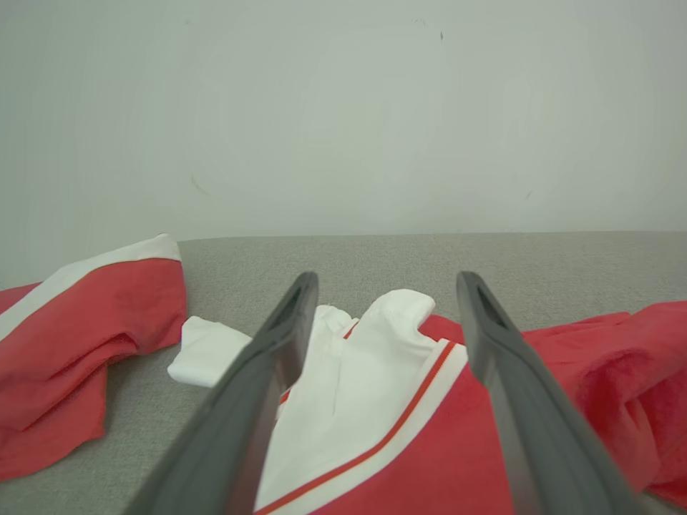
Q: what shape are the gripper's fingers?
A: long and tapered
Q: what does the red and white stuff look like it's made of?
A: it looks like it's made of soft fabric.
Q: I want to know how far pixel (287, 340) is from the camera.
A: 8 centimeters
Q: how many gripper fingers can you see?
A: two
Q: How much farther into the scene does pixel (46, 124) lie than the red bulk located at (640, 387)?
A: 42 centimeters
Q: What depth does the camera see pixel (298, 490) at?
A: 18 centimeters
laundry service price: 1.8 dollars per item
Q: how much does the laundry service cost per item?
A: 1.8 dollars
